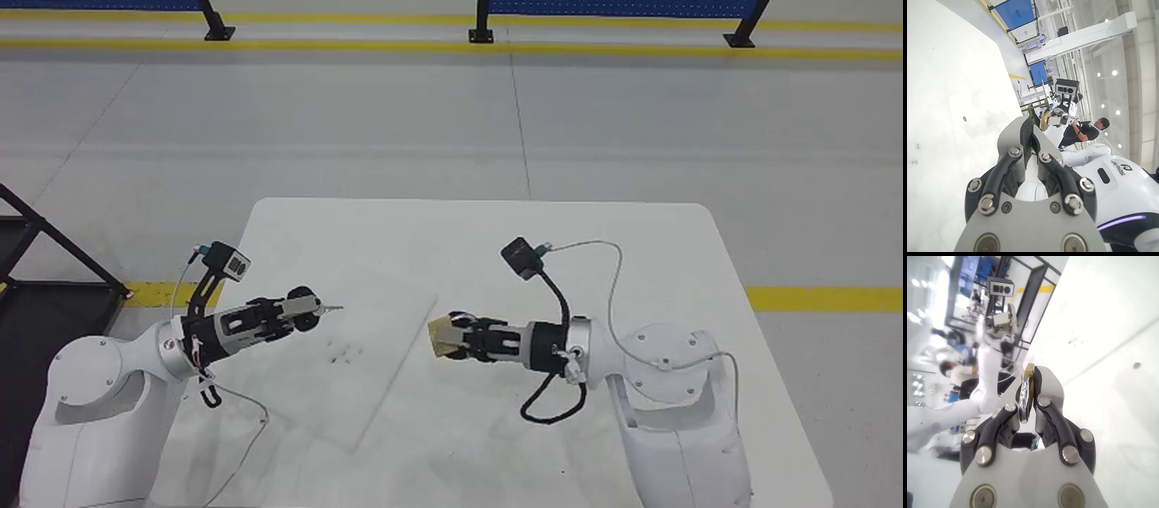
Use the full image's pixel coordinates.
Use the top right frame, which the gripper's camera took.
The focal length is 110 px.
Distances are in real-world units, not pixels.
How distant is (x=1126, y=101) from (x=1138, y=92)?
0.543 metres

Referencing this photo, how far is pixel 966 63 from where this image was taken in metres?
0.379

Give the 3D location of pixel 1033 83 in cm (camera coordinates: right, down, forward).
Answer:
(2.8, -206.5, 554.0)

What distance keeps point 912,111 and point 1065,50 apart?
194.00 inches

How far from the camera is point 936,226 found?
0.569 ft

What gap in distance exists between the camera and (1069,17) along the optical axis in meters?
4.466

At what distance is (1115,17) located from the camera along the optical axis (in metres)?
3.089

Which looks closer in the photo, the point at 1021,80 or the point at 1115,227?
the point at 1115,227

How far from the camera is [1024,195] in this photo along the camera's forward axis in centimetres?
45.2

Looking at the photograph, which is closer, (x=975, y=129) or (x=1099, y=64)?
(x=975, y=129)

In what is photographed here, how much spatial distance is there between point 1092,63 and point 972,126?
6190 mm

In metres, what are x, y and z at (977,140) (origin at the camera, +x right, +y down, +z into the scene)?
(-0.165, 0.042, 0.339)

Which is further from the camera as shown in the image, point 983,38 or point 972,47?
point 983,38

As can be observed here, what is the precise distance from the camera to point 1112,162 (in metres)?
0.406

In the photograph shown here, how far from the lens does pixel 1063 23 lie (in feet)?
15.588

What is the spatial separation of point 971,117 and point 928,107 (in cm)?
12.3

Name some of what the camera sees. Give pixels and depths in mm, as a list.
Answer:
- padlock (1044,120): 284 mm

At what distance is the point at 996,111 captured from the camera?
502 mm
